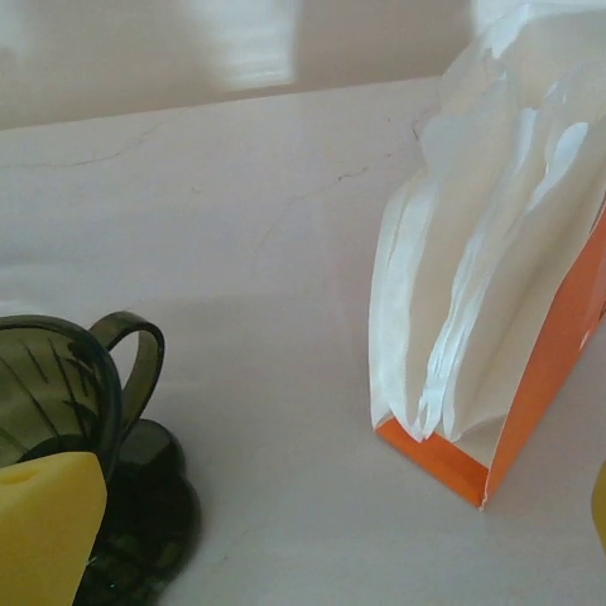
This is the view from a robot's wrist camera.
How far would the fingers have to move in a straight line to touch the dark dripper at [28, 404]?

151 millimetres

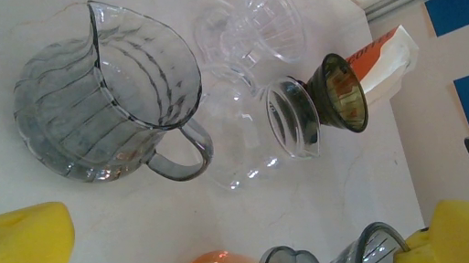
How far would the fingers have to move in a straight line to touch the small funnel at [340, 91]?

417 millimetres

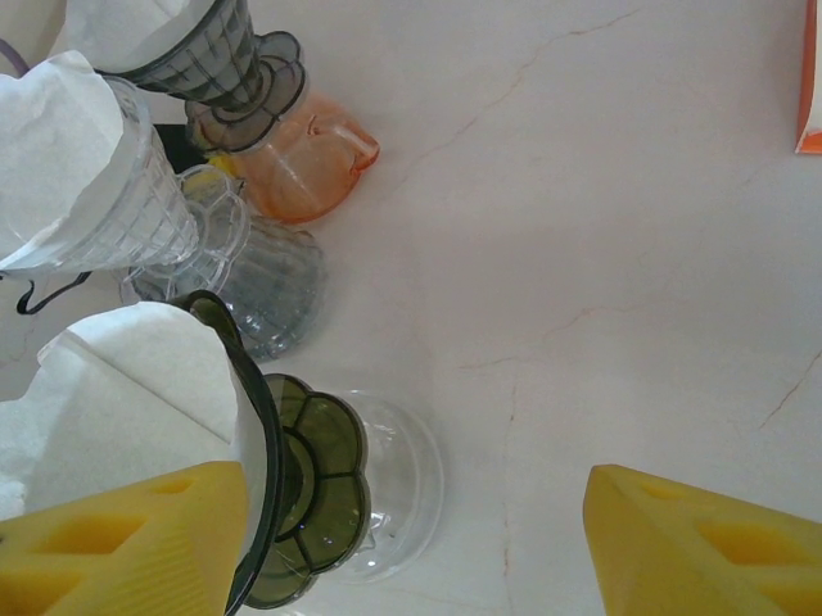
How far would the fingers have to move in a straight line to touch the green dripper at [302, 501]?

136 millimetres

